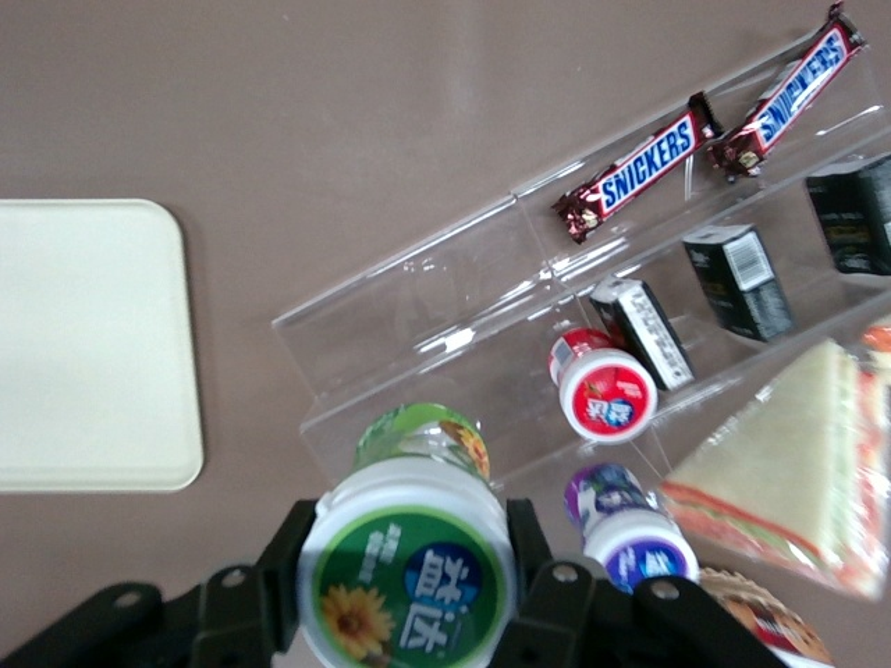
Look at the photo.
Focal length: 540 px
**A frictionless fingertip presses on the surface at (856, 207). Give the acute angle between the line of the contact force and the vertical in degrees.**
86°

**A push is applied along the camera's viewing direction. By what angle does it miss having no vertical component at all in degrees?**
80°

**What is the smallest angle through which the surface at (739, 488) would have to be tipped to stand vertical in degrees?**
6°

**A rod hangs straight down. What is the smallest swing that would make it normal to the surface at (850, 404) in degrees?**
48°

